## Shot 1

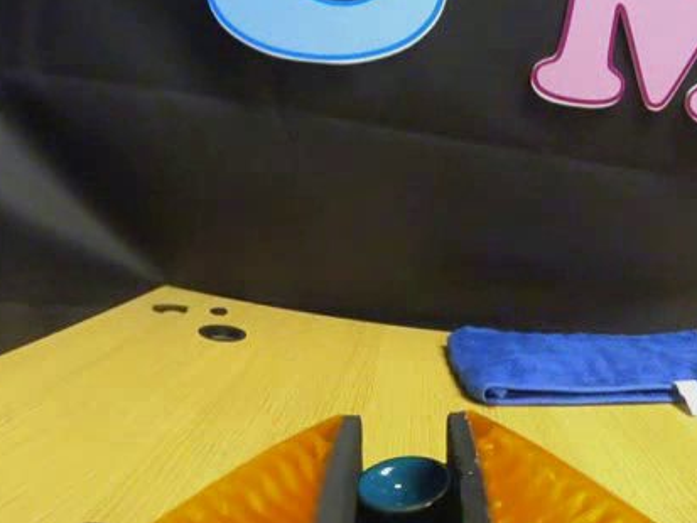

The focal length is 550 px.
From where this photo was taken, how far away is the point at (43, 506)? 245 millimeters
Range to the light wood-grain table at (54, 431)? 335 millimeters
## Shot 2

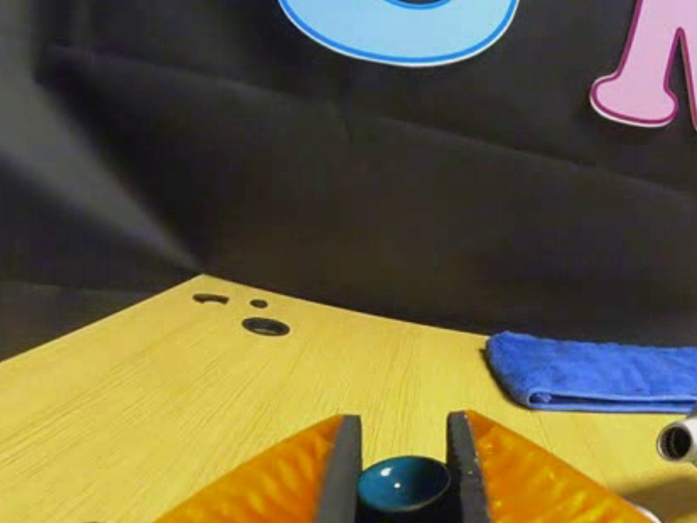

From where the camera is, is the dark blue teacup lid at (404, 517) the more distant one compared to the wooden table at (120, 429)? no
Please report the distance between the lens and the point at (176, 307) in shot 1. 709 millimeters
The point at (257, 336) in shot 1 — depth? 652 millimeters
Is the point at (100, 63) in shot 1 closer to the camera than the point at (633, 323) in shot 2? yes
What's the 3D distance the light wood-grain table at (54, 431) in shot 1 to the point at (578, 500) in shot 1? 361 millimeters
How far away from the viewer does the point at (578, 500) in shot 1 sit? 97 millimeters
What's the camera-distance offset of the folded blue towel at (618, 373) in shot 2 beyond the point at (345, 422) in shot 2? 422 millimeters
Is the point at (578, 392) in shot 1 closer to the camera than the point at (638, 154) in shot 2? yes
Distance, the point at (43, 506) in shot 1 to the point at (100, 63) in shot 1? 588 millimeters
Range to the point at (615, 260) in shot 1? 672 millimeters
